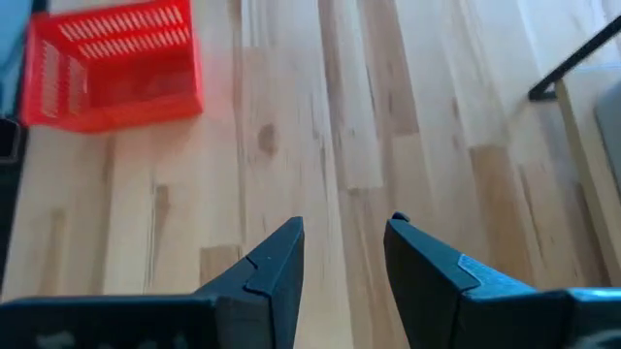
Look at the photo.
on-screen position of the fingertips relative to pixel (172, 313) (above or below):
above
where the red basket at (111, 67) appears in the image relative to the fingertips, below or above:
above
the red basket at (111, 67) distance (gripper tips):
36.1 centimetres
